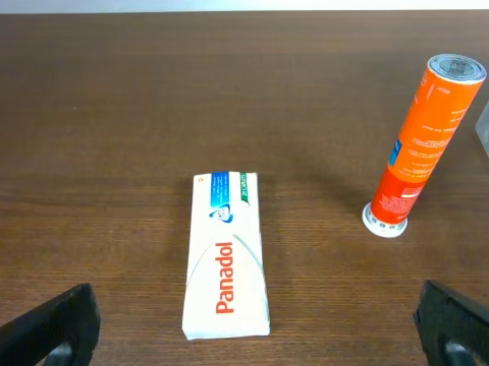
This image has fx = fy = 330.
> If the end effector travels 300 mm straight along where it's pointed, does it stop short of the white cap located at (x=387, y=230)?
No.
> If the end effector travels 100 mm straight along where it's pointed, does it stop short of the white Panadol box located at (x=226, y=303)?
No.
> how do i move the hand so it points straight at the white Panadol box, left/right and up/down
Left by 20 mm, then down by 80 mm.
> Relative to my fingertips, how far to the side is the white cap located at (x=387, y=230)?
Right by 99 mm.
